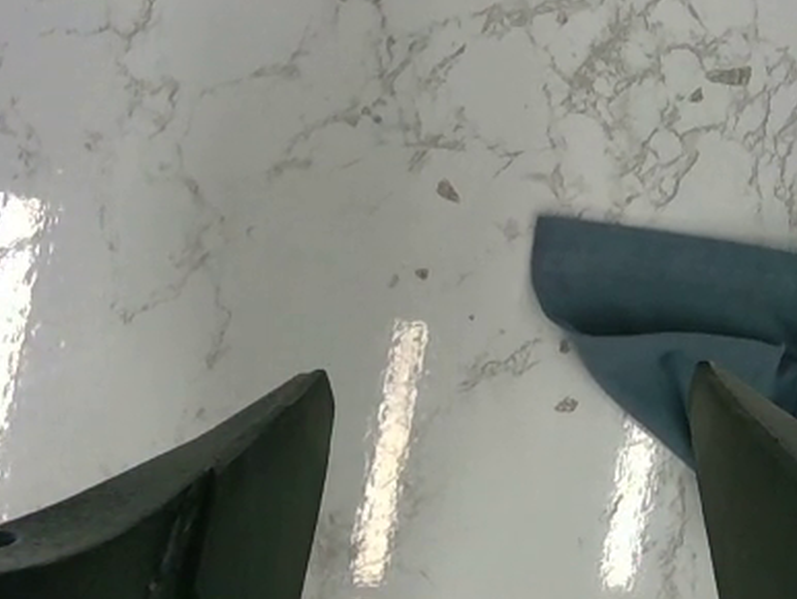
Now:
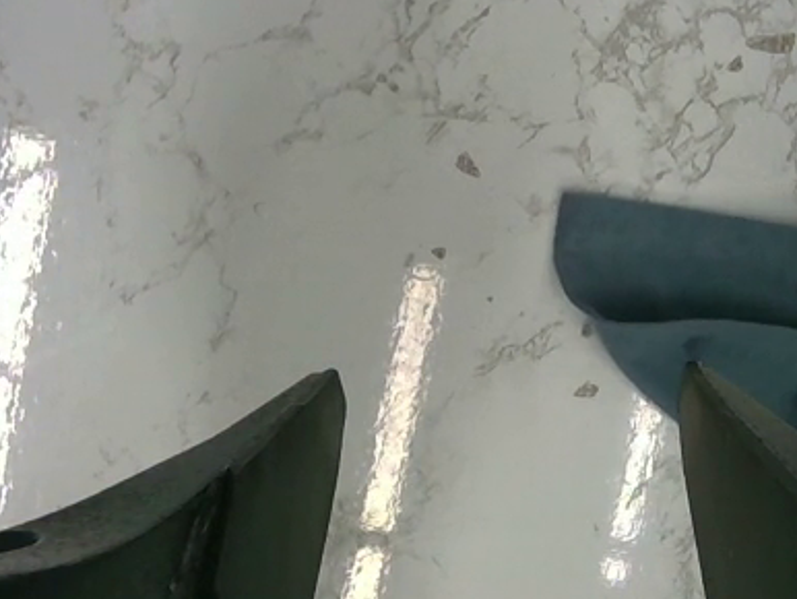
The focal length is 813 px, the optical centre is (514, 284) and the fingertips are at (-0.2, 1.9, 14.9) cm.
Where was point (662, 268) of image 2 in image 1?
[635, 286]
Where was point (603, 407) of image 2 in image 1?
[583, 421]
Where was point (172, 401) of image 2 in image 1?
[169, 418]
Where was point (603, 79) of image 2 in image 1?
[573, 110]
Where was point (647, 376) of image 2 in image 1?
[624, 390]
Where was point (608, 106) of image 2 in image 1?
[578, 135]
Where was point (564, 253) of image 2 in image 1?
[541, 272]
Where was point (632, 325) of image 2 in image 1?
[609, 339]
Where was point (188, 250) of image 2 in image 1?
[185, 273]
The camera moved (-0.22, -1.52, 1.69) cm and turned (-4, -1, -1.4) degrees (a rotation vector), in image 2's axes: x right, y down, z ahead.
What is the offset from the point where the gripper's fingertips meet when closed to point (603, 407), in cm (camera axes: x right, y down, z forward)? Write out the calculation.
Same point in image 1: (583, 421)
Lens distortion: small
Without the rotation = (583, 421) rotated by (4, 1, 1.4) degrees = (594, 365)
Shift in y = 365 − 407 = -42 px
Pixels from centre = 365 − 284 = 81 px
Depth = (focal length × move down − pixels from centre × move ahead) ÷ shift = (813 × (-1.52) − 81 × 1.69) ÷ (-42) = (-1235.76 − 136.89) ÷ (-42) = -1372.65 ÷ (-42) = 32.7 cm
Right of the camera = (x − centre x) × depth ÷ focal length = (603 − 514) × 32.7 ÷ 813 = 3.6 cm
Down from the camera = (y − centre y) × depth ÷ focal length = (407 − 284) × 32.7 ÷ 813 = 4.9 cm
From the fingertips = (right, down, depth) − fingertips = (3.6, 4.9, 32.7) − (-0.2, 1.9, 14.9) = (3.8, 3.0, 17.8) cm
Between the fingers? no
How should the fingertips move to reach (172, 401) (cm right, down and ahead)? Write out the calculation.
Same point in image 1: (169, 418)
Lens distortion: small
Without the rotation = (169, 418) rotated by (4, 1, 1.4) degrees = (186, 351)
Shift in y = 351 − 401 = -50 px
Pixels from centre = 351 − 284 = 67 px
Depth = (focal length × move down − pixels from centre × move ahead) ÷ shift = (813 × (-1.52) − 67 × 1.69) ÷ (-50) = (-1235.76 − 113.23) ÷ (-50) = -1348.99 ÷ (-50) = 27.0 cm
Right of the camera = (x − centre x) × depth ÷ focal length = (172 − 514) × 27.0 ÷ 813 = -11.4 cm
Down from the camera = (y − centre y) × depth ÷ focal length = (401 − 284) × 27.0 ÷ 813 = 3.9 cm
From the fingertips = (right, down, depth) − fingertips = (-11.4, 3.9, 27.0) − (-0.2, 1.9, 14.9) = (-11.2, 2.0, 12.1) cm
Between the fingers? no
